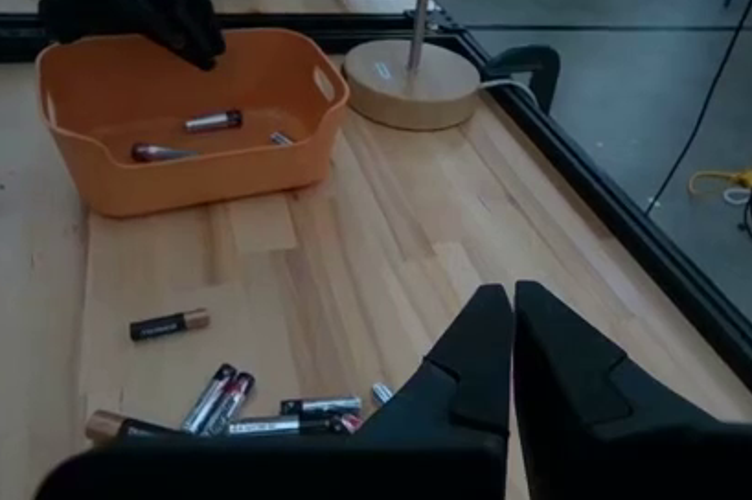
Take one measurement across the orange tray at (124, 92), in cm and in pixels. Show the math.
Actual size ≈ 18.4 cm
Opposite edges: (50, 130), (342, 112)
Size in pixels = sqrt((342 - 50)^2 + (130 - 112)^2) = 293 px
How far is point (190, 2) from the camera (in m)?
0.434
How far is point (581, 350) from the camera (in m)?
0.076
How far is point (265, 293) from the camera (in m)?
0.389
